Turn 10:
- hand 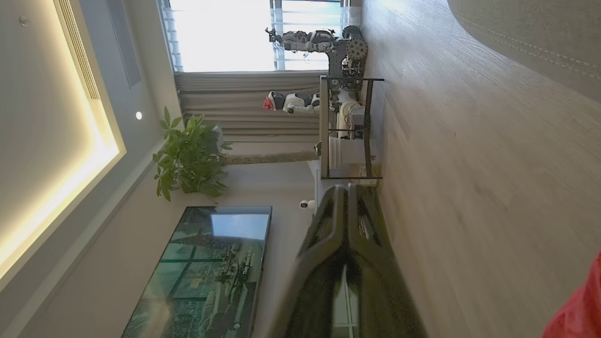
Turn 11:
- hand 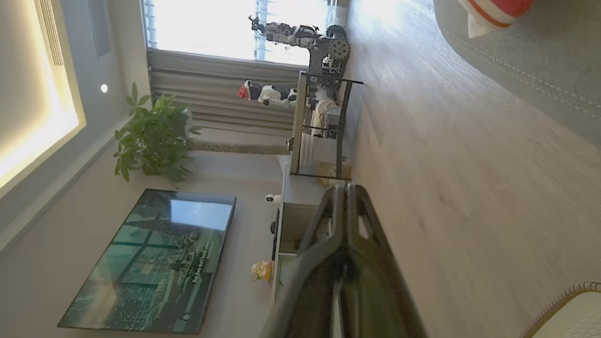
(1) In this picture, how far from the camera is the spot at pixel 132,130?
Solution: roughly 3.20 meters
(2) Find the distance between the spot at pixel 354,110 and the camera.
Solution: roughly 2.65 meters
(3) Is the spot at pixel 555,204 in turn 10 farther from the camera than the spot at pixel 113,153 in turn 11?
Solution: no
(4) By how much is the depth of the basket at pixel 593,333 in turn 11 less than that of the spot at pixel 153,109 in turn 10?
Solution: 3.77 meters
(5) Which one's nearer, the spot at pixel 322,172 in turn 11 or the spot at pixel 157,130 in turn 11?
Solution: the spot at pixel 322,172 in turn 11
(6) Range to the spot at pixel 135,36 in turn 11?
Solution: roughly 3.71 meters
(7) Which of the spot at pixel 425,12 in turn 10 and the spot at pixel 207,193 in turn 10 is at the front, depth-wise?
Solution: the spot at pixel 425,12 in turn 10
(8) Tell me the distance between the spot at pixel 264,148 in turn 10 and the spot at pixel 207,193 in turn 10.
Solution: roughly 0.70 meters
